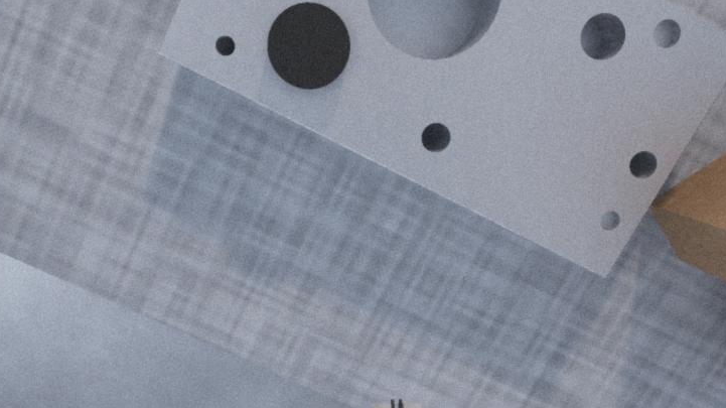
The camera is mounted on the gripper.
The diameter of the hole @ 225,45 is 0.008 m.
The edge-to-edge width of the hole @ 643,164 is 0.011 m.
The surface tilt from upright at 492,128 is 90 deg.
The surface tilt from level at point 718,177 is 90 deg.
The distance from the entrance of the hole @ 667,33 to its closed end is 0.006 m.
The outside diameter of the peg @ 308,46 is 0.031 m.
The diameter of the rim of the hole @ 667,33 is 0.011 m.
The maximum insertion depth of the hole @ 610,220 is 0.005 m.
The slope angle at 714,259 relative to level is 90 deg.
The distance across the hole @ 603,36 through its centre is 0.018 m.
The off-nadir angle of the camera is 10 deg.
